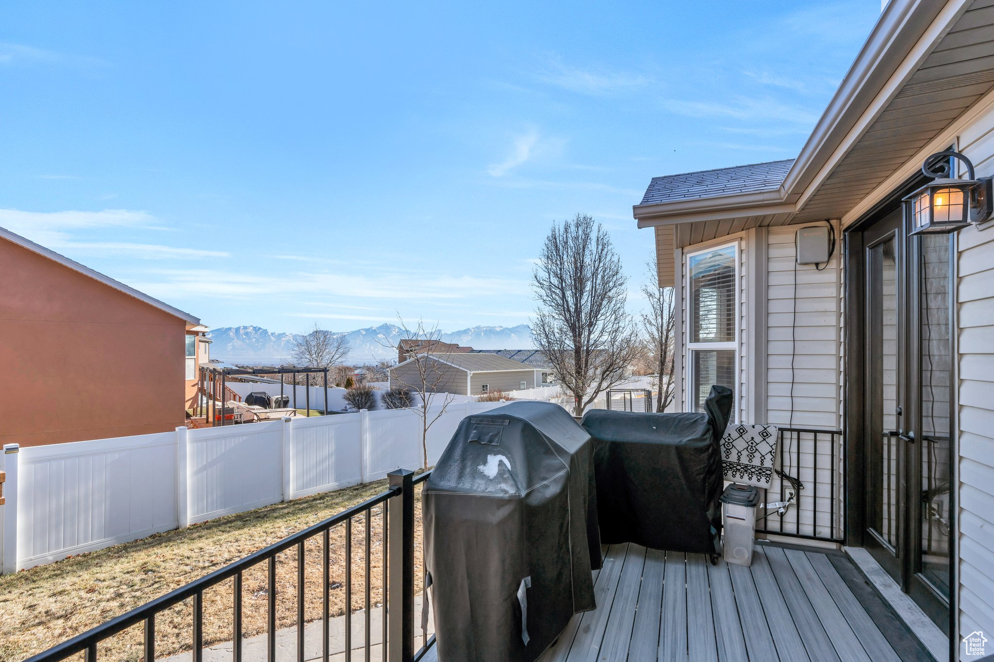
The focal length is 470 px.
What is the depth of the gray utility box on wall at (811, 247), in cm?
330.5
